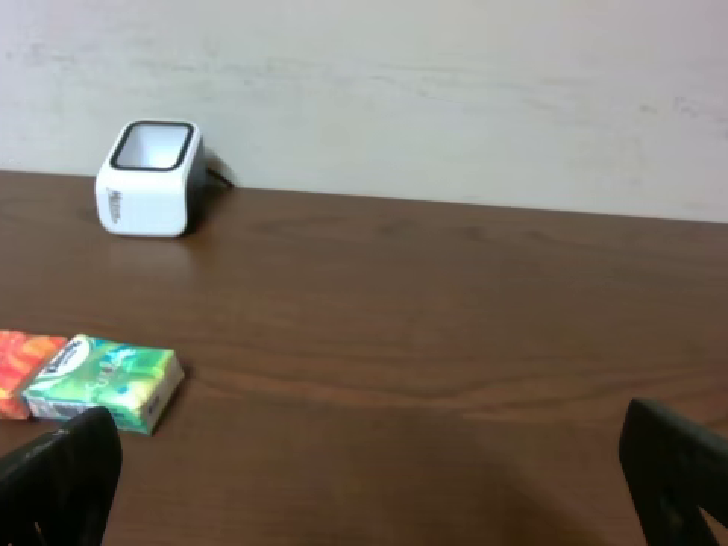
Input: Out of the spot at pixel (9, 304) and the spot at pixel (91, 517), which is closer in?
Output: The spot at pixel (91, 517).
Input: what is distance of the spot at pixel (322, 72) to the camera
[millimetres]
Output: Around 524 millimetres.
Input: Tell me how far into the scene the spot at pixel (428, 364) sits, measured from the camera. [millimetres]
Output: Around 353 millimetres.
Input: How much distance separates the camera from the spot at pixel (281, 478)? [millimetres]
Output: Around 269 millimetres.
